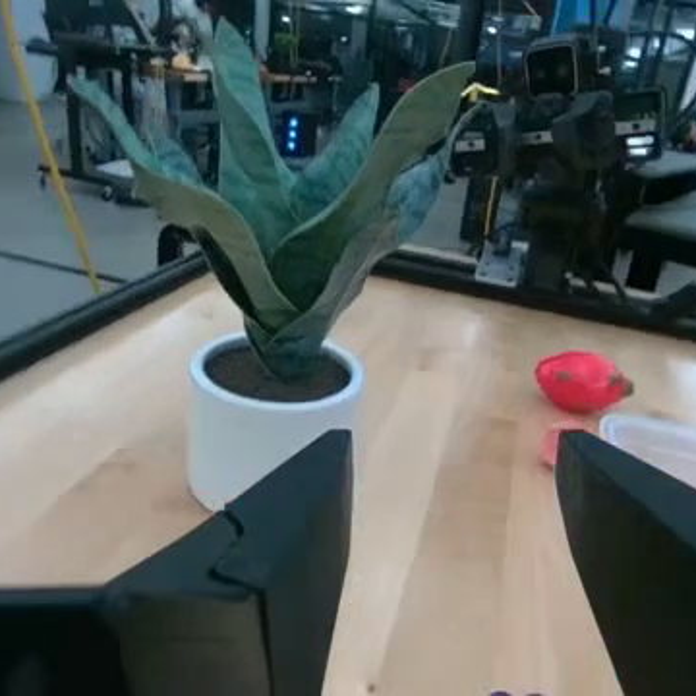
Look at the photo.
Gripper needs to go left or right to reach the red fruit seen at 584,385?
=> right
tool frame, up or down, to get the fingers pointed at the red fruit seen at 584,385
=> down
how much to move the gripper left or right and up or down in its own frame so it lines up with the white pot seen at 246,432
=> left by 9 cm; down by 9 cm
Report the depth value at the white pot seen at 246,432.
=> 31 cm
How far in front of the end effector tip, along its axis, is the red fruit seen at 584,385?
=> 35 cm
